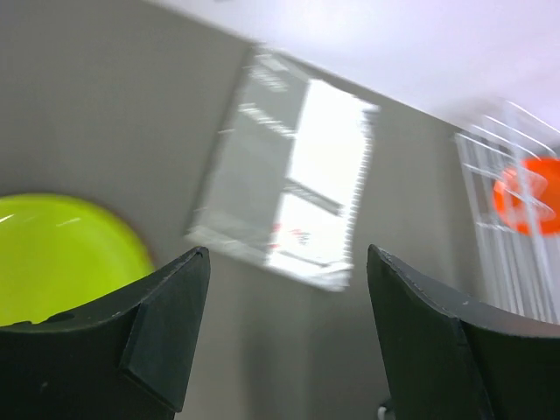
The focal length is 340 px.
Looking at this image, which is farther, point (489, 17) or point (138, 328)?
point (489, 17)

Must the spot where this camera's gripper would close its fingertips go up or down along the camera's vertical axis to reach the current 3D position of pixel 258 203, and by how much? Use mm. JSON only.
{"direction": "up", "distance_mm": 27}

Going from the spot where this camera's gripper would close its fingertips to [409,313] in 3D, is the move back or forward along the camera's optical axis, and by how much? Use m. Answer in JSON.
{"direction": "back", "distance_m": 0.054}

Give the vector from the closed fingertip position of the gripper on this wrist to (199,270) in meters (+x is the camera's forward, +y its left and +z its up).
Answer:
(-0.015, 0.034, -0.004)

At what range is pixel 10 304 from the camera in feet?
0.749

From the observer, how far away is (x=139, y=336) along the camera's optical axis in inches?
3.26

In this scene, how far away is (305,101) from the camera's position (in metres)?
0.433

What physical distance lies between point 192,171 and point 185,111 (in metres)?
0.065

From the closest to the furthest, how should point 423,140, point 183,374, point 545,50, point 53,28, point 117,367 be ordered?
point 117,367
point 183,374
point 53,28
point 545,50
point 423,140

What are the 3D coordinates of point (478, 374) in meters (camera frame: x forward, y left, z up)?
(0.060, -0.035, -0.029)

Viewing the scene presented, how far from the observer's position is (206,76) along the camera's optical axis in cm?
37.1

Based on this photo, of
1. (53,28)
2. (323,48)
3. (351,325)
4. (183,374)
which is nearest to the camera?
(183,374)

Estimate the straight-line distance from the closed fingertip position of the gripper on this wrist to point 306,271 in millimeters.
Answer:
226

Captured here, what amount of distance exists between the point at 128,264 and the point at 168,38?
0.239 meters

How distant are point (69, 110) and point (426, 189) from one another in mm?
502

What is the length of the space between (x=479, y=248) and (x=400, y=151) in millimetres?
243

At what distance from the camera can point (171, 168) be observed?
1.069 feet

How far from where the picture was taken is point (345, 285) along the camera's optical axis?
0.416 metres

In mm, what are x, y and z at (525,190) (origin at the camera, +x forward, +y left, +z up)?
(534, -380, 32)

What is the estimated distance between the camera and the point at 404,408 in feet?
0.328

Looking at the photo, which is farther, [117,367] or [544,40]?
[544,40]

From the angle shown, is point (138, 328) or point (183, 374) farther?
point (183, 374)

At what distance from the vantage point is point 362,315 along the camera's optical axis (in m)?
0.421

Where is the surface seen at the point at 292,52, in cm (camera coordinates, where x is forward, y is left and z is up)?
(44.8, -1.1, 20.7)

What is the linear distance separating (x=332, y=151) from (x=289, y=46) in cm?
14.7

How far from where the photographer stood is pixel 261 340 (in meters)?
0.337

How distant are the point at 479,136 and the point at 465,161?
0.097 meters
